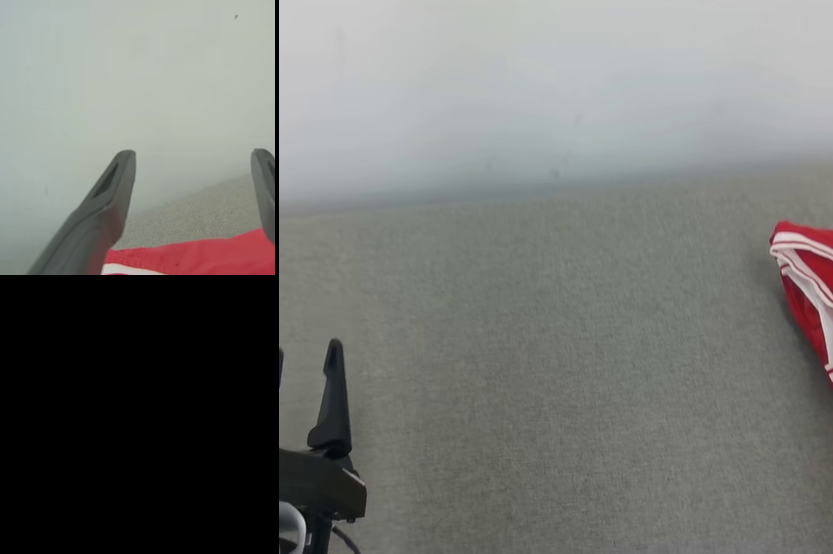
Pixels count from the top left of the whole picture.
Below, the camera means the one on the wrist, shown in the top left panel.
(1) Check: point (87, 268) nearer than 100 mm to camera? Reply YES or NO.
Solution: YES
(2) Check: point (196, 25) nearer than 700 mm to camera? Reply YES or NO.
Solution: YES
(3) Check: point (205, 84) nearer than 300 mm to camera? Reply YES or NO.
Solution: NO
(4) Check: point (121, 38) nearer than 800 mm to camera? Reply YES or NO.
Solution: YES
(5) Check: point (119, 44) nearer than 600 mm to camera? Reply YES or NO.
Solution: YES
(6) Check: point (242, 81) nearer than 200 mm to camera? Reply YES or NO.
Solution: NO
